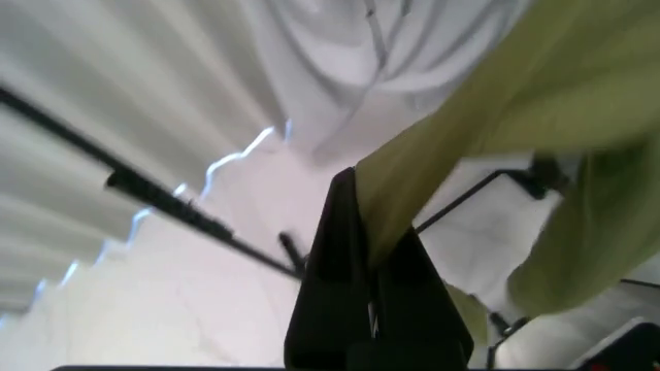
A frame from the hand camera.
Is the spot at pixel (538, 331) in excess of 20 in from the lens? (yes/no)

Yes.

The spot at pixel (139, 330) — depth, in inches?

About 47.3 in.

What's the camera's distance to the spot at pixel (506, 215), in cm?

About 100.3 cm.

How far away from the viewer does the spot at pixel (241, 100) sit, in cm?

About 124.8 cm.

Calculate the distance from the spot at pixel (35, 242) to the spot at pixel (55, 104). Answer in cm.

About 61.0 cm.

